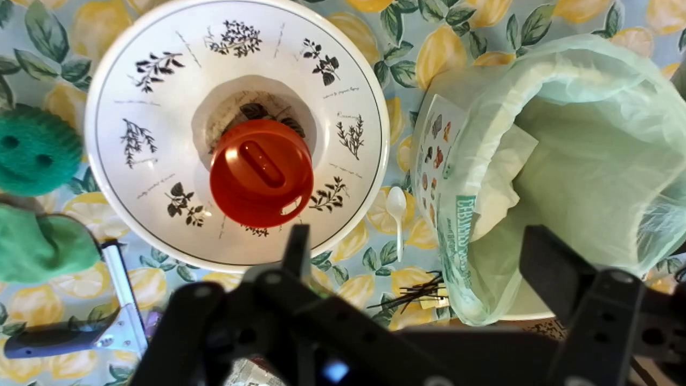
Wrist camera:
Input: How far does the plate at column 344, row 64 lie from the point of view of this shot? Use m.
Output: Around 0.444 m
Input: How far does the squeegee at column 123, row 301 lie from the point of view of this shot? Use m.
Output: Around 0.567 m
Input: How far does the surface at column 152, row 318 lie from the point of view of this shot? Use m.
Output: Around 0.596 m
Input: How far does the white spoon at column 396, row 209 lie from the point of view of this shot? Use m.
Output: Around 0.589 m
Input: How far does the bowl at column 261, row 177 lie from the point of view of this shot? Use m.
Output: Around 0.510 m
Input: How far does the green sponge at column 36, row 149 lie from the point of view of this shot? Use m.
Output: Around 0.436 m
